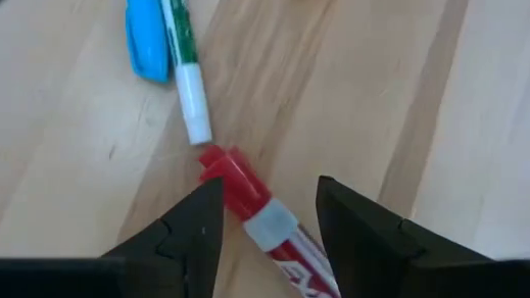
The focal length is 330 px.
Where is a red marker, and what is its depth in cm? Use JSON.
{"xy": [273, 228], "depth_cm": 12.2}
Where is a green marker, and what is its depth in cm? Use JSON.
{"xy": [184, 66], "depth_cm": 12.6}
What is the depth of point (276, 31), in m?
0.139
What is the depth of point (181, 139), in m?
0.134
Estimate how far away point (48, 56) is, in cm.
13.3
